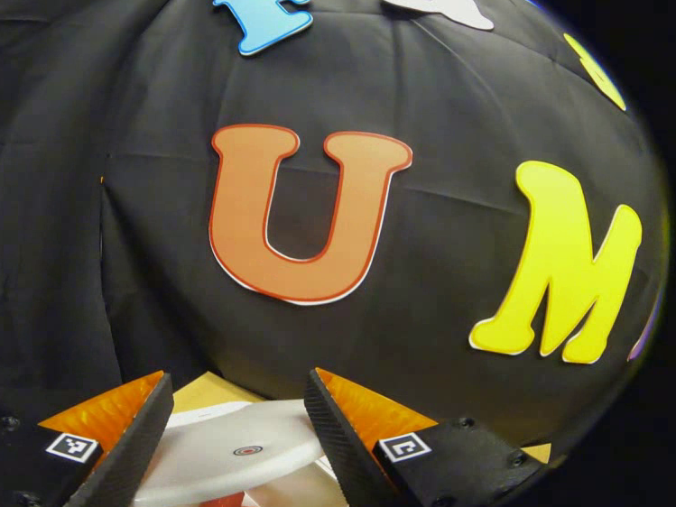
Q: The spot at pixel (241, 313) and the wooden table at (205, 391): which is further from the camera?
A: It would be the wooden table at (205, 391).
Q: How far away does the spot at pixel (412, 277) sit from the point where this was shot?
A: The camera is 37.4 centimetres from the spot at pixel (412, 277).
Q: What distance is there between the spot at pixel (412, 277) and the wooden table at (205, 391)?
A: About 58.5 centimetres.
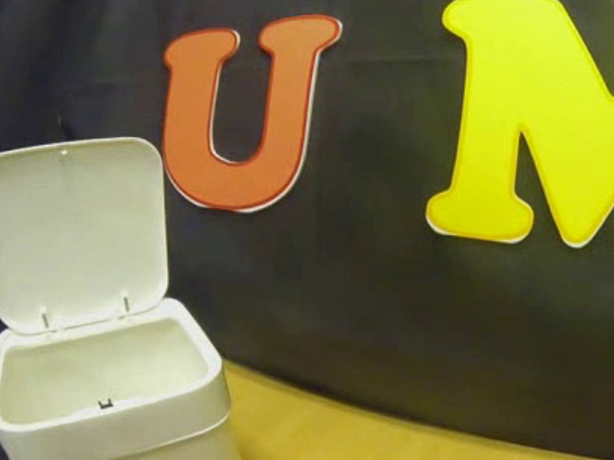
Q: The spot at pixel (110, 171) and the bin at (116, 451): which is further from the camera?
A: It would be the spot at pixel (110, 171).
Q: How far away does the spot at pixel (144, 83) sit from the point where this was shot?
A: The camera is 82.0 centimetres from the spot at pixel (144, 83).
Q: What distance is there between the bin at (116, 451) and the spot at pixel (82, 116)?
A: About 79.0 centimetres.
